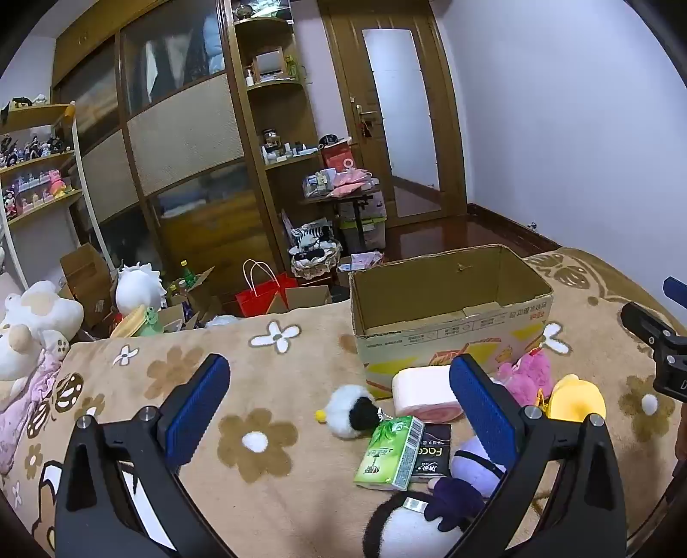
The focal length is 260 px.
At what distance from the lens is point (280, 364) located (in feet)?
1.30

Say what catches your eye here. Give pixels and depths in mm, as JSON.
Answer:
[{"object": "black-and-white plush", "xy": [352, 412], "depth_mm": 253}, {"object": "open cardboard box", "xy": [451, 301], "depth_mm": 401}, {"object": "black pack", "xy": [434, 451], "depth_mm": 209}, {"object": "pink-and-white sponge-like block", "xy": [425, 393], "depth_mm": 245}, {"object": "red bag", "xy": [262, 296], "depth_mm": 918}, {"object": "flowered blanket", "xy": [279, 378], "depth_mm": 370}]

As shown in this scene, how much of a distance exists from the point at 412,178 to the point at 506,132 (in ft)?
2.80

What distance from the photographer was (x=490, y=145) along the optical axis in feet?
4.99

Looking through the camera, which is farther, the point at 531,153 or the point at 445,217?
the point at 445,217

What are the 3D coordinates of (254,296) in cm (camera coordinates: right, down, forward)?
(-31.3, 5.7, 93.8)

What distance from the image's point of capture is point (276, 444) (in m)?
0.27

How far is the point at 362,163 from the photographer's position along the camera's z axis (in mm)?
1790

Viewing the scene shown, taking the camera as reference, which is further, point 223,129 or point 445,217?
point 445,217

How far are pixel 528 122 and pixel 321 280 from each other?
1.56 metres

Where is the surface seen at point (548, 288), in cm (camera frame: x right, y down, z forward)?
(24.8, 0.9, 24.3)

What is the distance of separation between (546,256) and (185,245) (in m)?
1.66

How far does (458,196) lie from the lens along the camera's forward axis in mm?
2010

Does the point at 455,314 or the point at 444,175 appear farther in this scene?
the point at 444,175

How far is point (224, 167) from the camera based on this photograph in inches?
45.49

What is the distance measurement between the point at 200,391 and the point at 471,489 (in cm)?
22.5

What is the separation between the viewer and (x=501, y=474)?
145mm

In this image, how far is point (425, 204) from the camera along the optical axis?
2.06 metres
